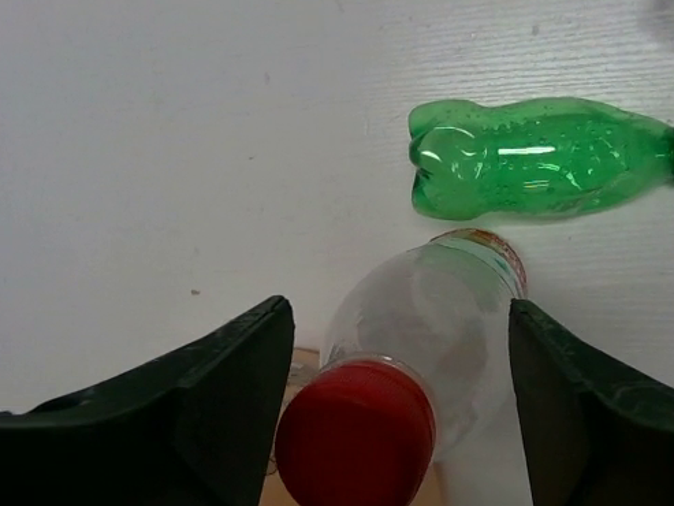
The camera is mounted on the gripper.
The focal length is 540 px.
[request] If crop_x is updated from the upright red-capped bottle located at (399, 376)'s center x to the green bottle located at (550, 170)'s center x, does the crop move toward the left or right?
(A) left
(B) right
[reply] (B) right
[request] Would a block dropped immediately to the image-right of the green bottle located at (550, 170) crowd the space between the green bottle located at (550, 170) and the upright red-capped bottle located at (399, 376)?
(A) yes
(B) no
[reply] (B) no
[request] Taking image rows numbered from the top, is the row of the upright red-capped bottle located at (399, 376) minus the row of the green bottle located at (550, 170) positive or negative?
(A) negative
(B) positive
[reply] (B) positive
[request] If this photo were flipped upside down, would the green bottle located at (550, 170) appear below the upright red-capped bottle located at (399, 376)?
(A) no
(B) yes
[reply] (B) yes
